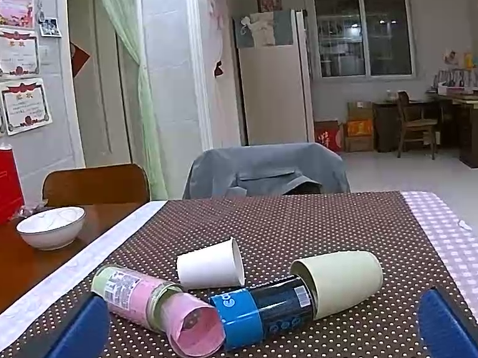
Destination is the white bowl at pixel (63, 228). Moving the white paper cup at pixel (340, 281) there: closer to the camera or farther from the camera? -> farther
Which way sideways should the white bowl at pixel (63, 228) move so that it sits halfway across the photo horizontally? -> right
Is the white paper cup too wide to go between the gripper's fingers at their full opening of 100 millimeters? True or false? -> False
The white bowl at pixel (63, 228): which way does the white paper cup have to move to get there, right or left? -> left
